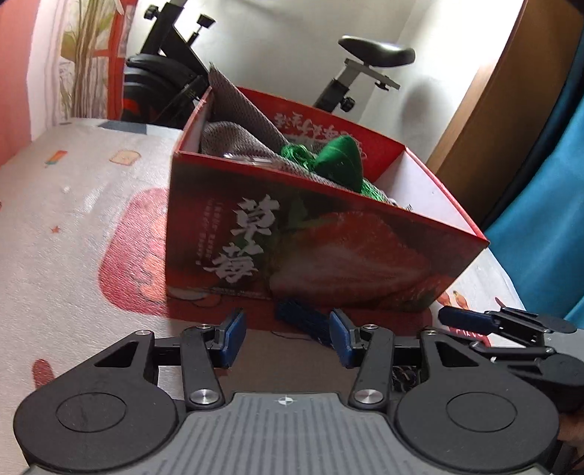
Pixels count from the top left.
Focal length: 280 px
The point at (329,216) sits nineteen centimetres from the camera.
Measured in 3D, the distance from the point at (113,331) to the point at (262,317) is thirteen centimetres.
Seen from the camera, the point at (113,331) lies at a depth of seventeen centimetres.
The depth offset of the point at (353,69) relative to the point at (262,317) is fifty-one centimetres.
